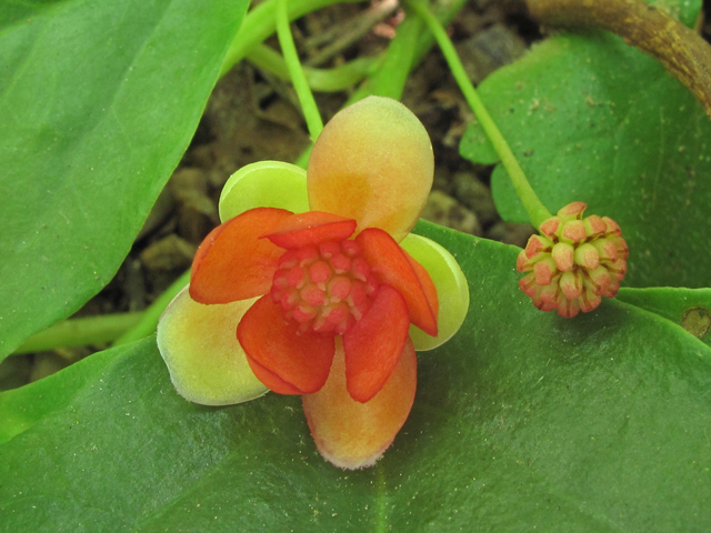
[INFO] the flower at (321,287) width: 1.5 centimeters.
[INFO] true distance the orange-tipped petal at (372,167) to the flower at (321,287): 0.6 centimeters.
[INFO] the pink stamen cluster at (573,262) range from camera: 5.3 centimeters.
